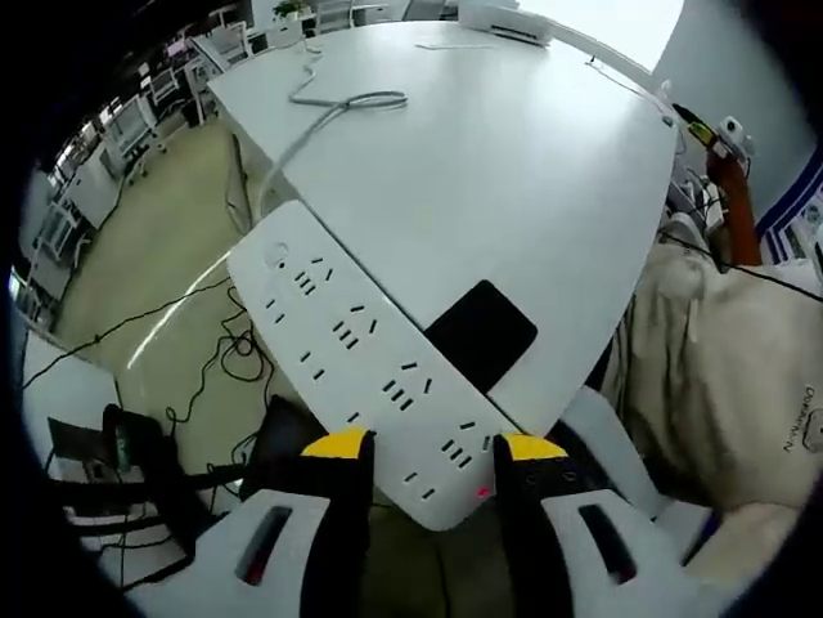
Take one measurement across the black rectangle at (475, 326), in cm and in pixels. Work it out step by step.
True size ≈ 4.9 cm
Endpoints: (454, 305), (512, 363)
Size in pixels = √((512 − 454)² + (363 − 305)²) = 82 px
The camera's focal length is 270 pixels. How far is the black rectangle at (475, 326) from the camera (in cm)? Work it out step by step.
Depth = focal length × true size ÷ size in pixels = 270 × 4.9 ÷ 82 = 16.1 cm
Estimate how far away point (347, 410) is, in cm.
12.6
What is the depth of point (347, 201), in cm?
18.7
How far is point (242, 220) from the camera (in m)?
0.847
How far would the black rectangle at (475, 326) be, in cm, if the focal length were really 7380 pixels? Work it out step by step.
Depth = focal length × true size ÷ size in pixels = 7380 × 4.9 ÷ 82 = 441.0 cm
